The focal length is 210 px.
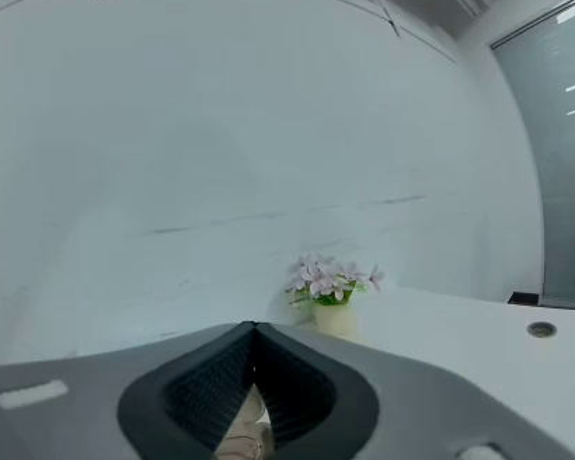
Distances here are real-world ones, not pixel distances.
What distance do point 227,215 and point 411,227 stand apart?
26.33 inches

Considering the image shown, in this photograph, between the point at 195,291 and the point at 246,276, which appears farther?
the point at 246,276

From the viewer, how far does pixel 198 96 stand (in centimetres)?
47.7

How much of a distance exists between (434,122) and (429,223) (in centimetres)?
52.4

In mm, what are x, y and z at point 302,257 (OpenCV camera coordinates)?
(40, 72, 561)

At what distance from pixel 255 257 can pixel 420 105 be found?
102.9cm

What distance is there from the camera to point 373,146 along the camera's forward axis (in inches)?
27.83

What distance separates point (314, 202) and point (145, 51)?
26.43 inches

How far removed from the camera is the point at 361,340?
44.1 centimetres

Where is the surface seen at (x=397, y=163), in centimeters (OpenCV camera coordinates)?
(42.0, -24.6, 75.1)

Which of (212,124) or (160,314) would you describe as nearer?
(160,314)

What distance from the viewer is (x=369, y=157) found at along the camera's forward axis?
69.4 centimetres

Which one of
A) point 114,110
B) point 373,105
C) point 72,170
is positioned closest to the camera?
point 72,170

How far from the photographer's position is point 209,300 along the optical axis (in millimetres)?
477

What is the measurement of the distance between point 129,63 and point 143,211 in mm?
434

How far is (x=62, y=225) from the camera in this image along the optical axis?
334 millimetres

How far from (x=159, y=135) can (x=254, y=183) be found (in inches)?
10.77

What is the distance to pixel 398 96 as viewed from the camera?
2.622 feet

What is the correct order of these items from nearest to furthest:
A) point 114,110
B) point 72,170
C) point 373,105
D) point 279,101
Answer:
point 72,170, point 114,110, point 279,101, point 373,105

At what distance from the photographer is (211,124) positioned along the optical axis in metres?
0.49

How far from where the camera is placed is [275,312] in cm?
54.3

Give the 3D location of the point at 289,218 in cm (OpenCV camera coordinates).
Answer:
(0.6, -3.2, 56.8)
